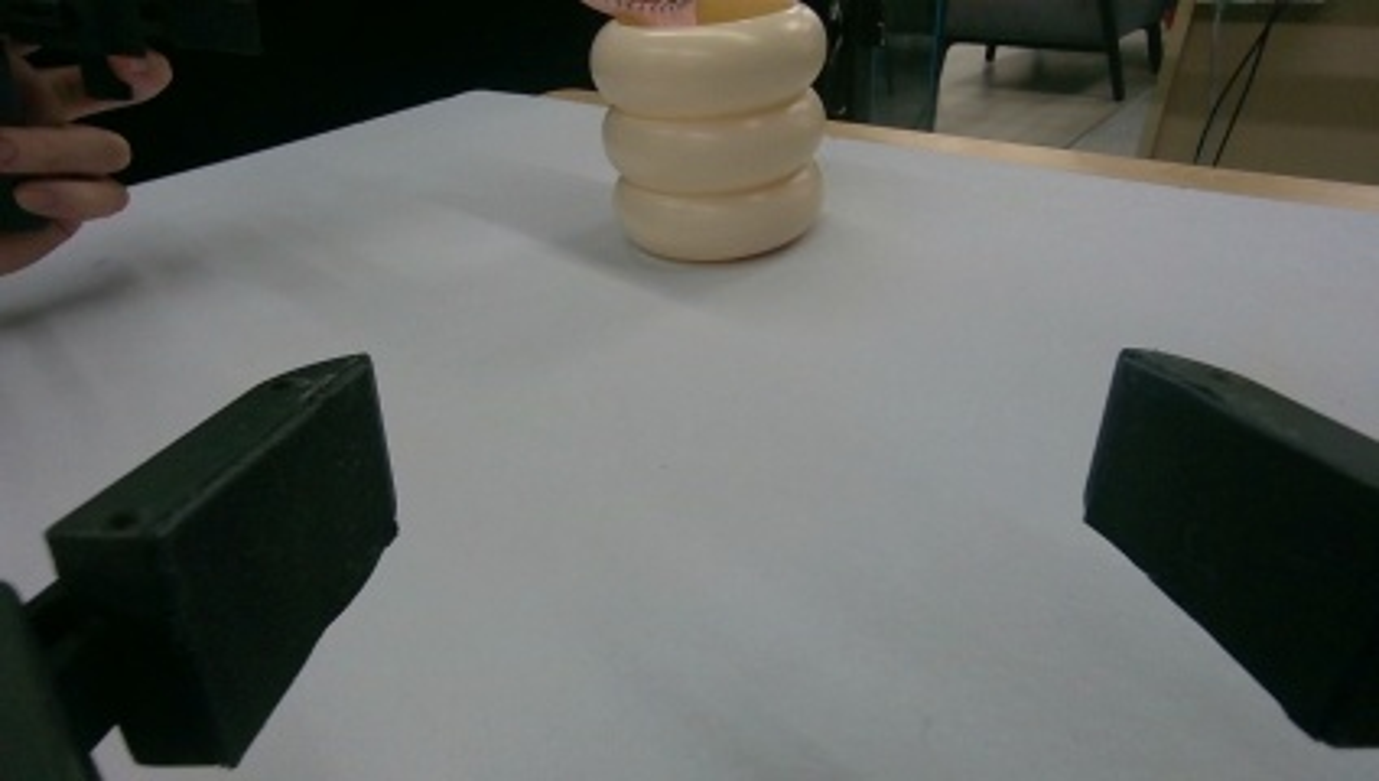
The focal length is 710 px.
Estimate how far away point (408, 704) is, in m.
0.158
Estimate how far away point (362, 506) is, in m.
0.082
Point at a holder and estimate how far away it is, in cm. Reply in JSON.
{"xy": [710, 131], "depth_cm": 29.2}
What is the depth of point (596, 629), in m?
0.170
